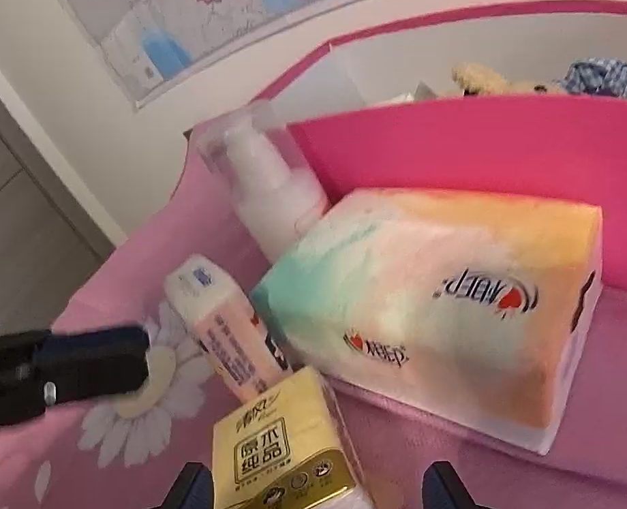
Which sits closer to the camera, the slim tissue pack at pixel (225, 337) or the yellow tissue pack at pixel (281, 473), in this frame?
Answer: The closer one is the yellow tissue pack.
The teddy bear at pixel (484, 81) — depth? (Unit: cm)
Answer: Around 19.3 centimeters.
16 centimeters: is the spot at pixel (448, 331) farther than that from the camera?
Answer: no
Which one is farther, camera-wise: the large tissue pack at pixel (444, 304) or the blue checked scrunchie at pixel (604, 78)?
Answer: The blue checked scrunchie is further away.
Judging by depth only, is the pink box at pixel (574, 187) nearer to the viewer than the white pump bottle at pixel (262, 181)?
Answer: yes
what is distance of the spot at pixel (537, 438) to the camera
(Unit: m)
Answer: It's roughly 0.112 meters from the lens.
